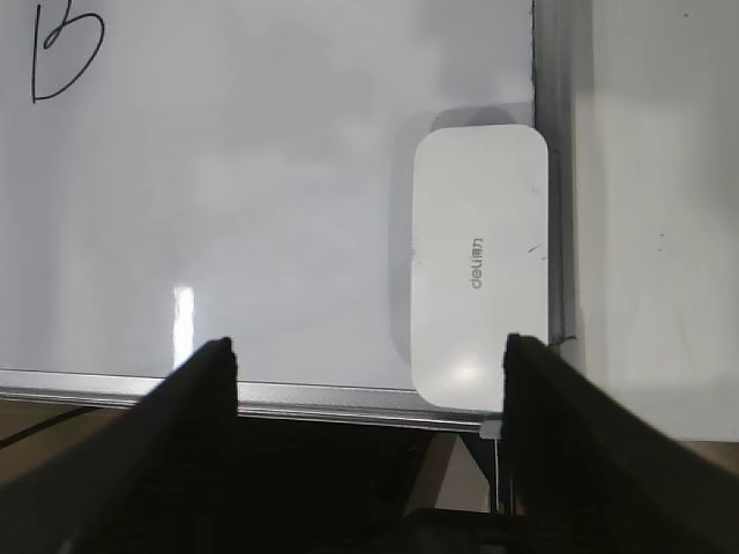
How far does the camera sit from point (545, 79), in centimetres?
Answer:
29.0cm.
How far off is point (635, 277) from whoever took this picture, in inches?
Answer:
11.1in.
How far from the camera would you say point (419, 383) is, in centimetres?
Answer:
26.8cm.
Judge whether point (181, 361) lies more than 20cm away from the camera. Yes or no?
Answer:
Yes.
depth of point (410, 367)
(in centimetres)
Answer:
29.6cm.
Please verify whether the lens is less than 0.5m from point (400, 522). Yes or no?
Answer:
Yes.
